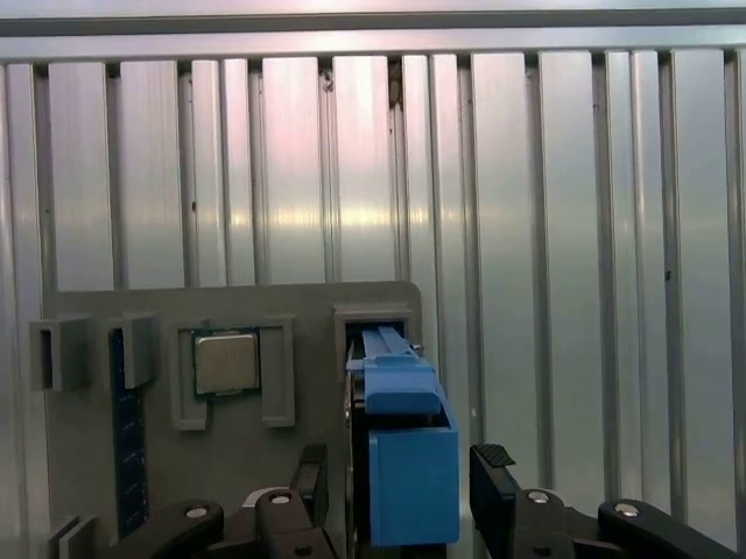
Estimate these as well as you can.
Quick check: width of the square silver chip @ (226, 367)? 3.2 cm
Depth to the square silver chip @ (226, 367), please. 24.5 cm
